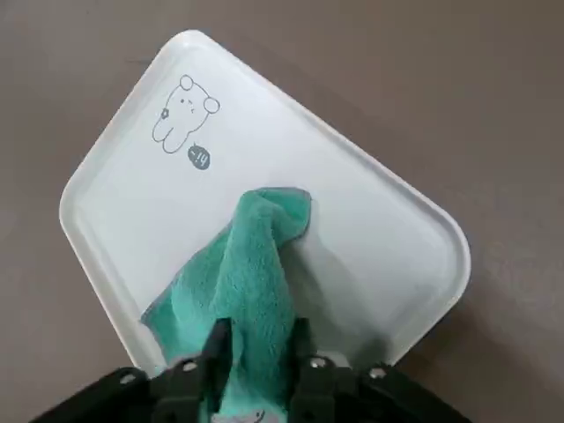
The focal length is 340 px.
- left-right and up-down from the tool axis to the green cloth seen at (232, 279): left 0.02 m, then up 0.02 m
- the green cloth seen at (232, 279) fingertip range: 0.03 m
